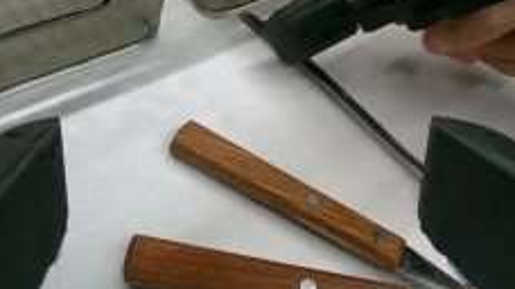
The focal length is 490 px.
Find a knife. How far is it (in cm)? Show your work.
Pixel: (199, 147)
Edge pixels: (316, 231), (333, 199)
Span in pixels = √((333 - 316)² + (231 - 199)²) = 36 px
Physical span ≈ 1.4 cm
Distance from the camera = focal length × physical span / span in pixels = 490 × 1.4 / 36 = 19.1 cm
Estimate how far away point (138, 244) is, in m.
0.17
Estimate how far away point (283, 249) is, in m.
0.19
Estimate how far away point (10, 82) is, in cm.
20.5
